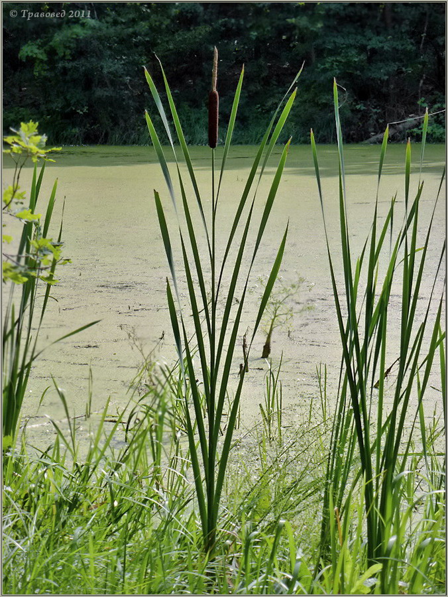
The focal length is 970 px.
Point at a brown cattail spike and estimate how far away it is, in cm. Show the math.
Location: (213, 106)
Endpoints: (213, 148), (215, 48)
Size in pixels = sqrt((215 - 213)^2 + (148 - 48)^2) = 100 px
Real size ≈ 30.0 cm
Depth = focal length * real size / size in pixels = 970 * 30.0 / 100 = 291.0 cm
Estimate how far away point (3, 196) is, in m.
2.707
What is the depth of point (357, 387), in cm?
305.1
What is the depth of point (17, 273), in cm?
266.5
